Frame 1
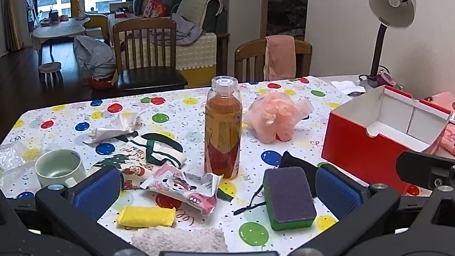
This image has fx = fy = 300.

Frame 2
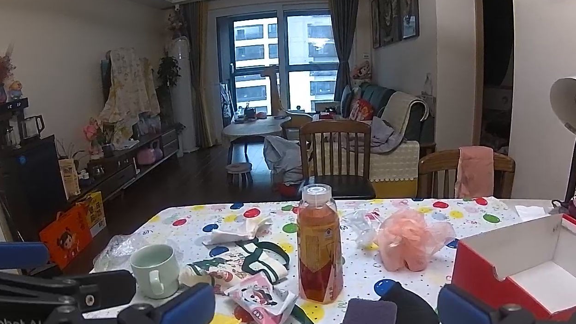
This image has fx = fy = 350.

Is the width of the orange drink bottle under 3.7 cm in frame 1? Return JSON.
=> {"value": false}
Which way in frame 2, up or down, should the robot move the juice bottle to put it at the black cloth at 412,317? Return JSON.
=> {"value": "down"}
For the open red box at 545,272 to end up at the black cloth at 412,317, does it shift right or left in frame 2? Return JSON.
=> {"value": "left"}
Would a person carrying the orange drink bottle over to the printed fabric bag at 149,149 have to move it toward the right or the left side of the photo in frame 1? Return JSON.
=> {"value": "left"}
